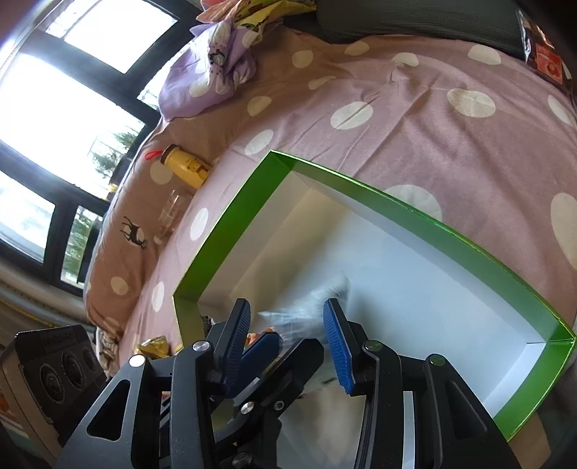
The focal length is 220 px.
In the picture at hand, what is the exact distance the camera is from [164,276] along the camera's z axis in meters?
0.455

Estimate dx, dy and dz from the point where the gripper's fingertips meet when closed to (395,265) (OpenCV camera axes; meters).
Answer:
(0.083, -0.022, 0.029)

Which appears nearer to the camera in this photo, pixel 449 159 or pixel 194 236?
pixel 449 159

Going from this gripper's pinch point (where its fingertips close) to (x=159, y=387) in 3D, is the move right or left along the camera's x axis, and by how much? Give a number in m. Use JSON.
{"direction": "left", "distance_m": 0.048}

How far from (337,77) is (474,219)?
0.376 metres

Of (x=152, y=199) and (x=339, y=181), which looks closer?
(x=339, y=181)

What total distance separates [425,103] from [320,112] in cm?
17.4

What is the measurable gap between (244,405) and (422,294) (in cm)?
13.4

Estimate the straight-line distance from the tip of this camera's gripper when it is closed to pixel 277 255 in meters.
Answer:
0.123

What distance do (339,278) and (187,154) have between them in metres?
0.488

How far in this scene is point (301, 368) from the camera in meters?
0.095

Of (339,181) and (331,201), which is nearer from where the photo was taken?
(339,181)

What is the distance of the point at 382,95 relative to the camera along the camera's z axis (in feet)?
0.819

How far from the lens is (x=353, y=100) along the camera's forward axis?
282 mm

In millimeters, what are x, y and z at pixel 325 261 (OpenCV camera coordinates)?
(36, 13, 204)

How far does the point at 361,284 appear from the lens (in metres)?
0.173

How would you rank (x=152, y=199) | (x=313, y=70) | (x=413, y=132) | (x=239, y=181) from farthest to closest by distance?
(x=152, y=199) → (x=313, y=70) → (x=239, y=181) → (x=413, y=132)

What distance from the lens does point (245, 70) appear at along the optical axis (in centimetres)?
40.4

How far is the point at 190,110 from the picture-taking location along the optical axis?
42.8 centimetres

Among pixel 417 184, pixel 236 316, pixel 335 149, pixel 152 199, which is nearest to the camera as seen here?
pixel 236 316

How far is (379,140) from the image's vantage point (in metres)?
0.223

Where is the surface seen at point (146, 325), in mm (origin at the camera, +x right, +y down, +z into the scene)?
(-351, 195, 451)

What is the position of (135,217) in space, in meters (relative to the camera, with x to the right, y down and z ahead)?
(-0.432, -0.084, 0.526)

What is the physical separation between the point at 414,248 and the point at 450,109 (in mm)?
194

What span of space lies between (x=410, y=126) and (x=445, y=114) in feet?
0.171

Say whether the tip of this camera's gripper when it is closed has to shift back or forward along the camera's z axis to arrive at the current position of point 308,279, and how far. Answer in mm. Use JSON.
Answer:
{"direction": "forward", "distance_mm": 81}

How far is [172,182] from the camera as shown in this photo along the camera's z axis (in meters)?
0.517
